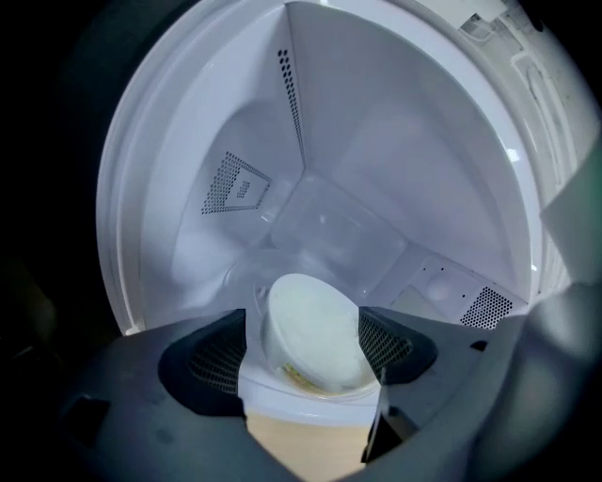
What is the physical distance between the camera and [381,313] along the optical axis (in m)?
0.067

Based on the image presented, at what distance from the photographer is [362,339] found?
3.04 inches

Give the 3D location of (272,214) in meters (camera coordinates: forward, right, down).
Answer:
(0.254, -0.057, -0.046)

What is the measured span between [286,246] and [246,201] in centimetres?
14.9

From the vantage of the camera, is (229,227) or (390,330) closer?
(390,330)

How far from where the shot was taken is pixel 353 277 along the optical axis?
0.313 meters

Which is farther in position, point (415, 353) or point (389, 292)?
point (389, 292)

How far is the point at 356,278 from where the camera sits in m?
0.313

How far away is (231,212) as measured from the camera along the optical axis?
138 mm

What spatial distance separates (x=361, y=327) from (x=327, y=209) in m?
0.227

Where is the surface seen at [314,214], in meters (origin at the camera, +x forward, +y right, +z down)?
(0.278, 0.022, -0.050)

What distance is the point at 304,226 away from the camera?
0.936ft

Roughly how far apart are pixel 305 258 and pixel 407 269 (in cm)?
21.0

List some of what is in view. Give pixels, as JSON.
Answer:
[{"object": "white bowl", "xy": [309, 329]}]

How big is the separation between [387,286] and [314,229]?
198mm

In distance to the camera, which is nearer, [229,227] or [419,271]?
[229,227]

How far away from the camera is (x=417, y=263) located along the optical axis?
8.84 inches

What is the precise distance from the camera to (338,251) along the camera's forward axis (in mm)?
300
